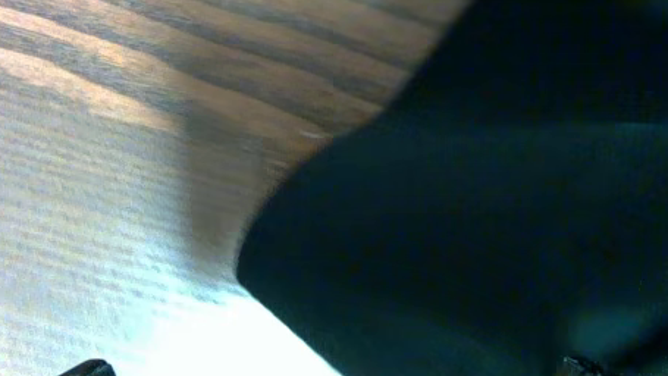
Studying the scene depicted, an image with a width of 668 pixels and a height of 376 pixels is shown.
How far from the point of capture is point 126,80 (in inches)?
5.36

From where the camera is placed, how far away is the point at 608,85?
0.134m

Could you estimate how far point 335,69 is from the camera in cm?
13.5

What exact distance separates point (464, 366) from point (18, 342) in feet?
0.453

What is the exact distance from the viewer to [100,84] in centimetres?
13.6

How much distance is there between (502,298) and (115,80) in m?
0.128

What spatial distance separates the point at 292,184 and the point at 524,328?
0.266ft

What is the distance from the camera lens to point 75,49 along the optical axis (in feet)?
0.444

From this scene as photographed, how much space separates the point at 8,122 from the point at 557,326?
17.1 centimetres

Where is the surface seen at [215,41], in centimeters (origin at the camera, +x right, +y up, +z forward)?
(-3.3, 4.0, 13.5)

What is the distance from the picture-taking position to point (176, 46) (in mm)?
135

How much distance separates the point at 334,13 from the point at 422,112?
0.036 meters

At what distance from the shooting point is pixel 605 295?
5.45 inches

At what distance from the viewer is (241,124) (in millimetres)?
137

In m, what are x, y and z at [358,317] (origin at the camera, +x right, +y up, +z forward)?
(0.007, -0.039, 0.141)

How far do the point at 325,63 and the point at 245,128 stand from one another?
0.029 meters

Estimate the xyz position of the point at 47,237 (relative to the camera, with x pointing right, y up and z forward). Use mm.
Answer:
(-86, -15, 142)

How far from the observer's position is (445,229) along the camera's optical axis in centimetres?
13.7
